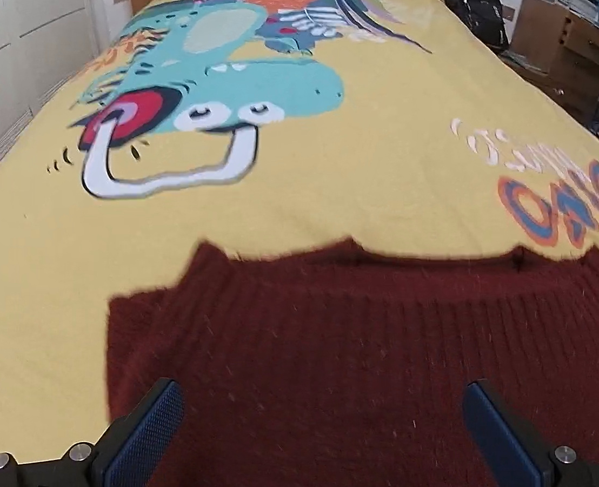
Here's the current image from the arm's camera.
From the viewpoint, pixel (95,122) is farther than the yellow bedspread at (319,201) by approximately 165 millimetres.
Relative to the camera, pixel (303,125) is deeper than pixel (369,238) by 134 millimetres.
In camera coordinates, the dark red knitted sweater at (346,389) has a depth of 179 millimetres.
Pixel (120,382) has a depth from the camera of 179 millimetres.
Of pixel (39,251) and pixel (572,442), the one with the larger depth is pixel (39,251).
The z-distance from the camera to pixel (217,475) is 146 millimetres.
